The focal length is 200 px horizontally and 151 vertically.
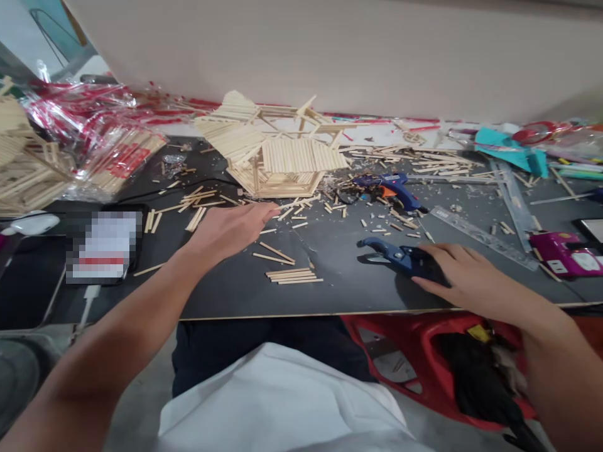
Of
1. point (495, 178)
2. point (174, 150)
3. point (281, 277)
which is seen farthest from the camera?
point (495, 178)

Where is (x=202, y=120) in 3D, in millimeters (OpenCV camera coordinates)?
(-144, -201, 273)

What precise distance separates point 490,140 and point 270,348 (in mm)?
771

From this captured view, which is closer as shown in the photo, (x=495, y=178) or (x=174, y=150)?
(x=174, y=150)

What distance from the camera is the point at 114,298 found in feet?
0.814

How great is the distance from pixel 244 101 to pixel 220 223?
10.86 inches

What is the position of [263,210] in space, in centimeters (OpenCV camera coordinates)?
(-4.9, -2.6, 24.7)

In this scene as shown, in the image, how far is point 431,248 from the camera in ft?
1.099

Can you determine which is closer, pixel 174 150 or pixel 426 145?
pixel 174 150

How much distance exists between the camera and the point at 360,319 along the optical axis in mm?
739

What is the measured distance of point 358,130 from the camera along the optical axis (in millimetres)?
512

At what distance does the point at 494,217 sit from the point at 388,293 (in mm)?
320

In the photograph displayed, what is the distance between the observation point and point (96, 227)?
0.826 feet

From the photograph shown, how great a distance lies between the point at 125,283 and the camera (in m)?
0.251

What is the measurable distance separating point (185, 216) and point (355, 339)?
86.5 cm

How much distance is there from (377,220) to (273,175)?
226 millimetres

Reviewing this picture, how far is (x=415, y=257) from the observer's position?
0.356 meters

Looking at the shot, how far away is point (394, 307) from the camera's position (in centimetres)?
32.1

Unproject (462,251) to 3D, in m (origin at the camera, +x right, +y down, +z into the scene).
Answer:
(0.227, 0.048, 0.320)

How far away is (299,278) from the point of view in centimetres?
30.3

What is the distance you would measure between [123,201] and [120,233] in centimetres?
7.5

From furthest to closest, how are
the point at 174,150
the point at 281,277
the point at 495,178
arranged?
the point at 495,178
the point at 174,150
the point at 281,277

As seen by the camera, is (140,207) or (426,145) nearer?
(140,207)
